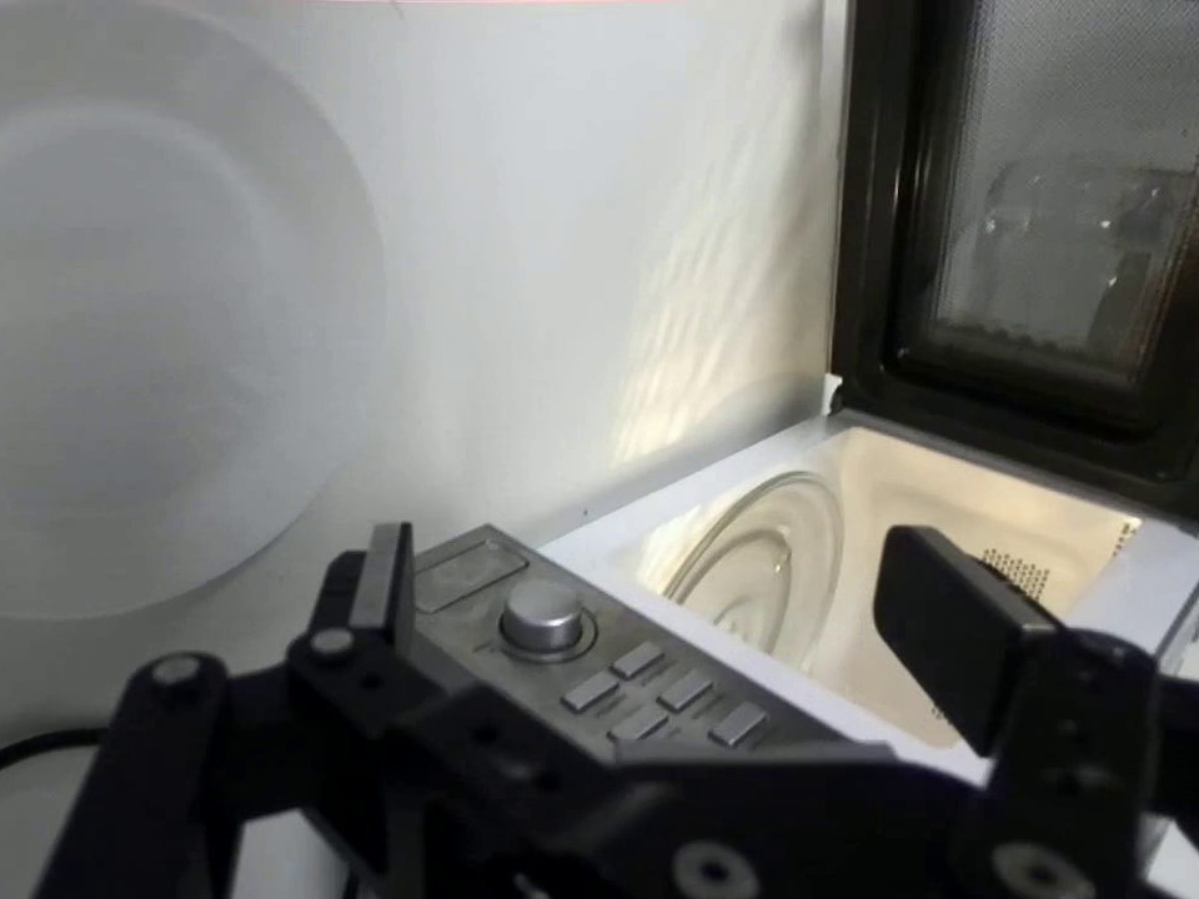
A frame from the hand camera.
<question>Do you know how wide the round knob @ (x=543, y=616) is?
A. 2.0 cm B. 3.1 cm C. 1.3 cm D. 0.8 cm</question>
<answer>B.</answer>
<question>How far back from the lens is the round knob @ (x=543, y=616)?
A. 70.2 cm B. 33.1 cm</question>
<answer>B.</answer>
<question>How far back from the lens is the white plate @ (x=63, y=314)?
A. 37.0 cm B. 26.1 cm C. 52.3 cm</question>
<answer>B.</answer>
